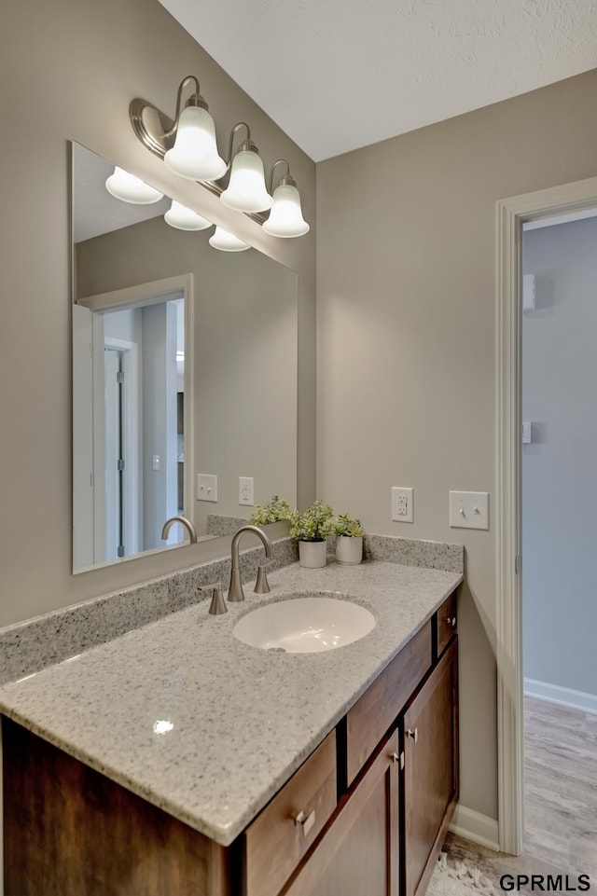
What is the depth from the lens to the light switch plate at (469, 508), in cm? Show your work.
Opposite edges: (449, 510), (489, 510)
Real span across the line of sight ≈ 13.5 cm
Span in pixels = 489 - 449 = 40 px
Focal length ≈ 480 px
Depth = focal length × real span / span in pixels = 480 × 13.5 / 40 = 162.0 cm
